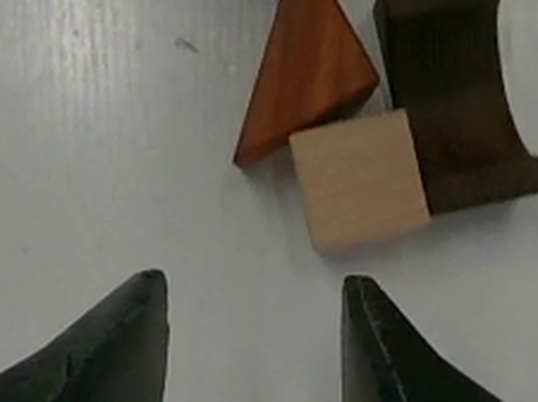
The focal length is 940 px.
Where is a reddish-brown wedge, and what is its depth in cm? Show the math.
Position in the image: (316, 77)
Opposite edges: (265, 54), (376, 86)
Size in the image = √((376 - 265)² + (86 - 54)²) = 116 px
Physical size ≈ 2.8 cm
Depth = focal length · physical size / size in the image = 940 · 2.8 / 116 = 22.7 cm
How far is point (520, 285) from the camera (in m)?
0.259
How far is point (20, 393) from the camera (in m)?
0.095
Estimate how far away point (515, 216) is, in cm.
25.9
